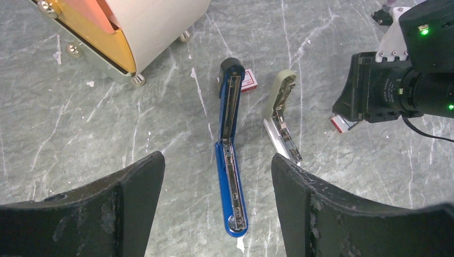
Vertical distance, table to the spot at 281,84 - 0.11 m.
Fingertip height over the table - 0.24 m.
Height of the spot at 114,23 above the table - 0.18 m.
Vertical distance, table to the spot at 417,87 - 0.19 m.
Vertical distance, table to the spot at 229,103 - 0.10 m.
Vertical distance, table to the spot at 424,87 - 0.19 m.
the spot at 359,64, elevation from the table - 0.14 m.
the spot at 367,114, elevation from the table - 0.11 m.
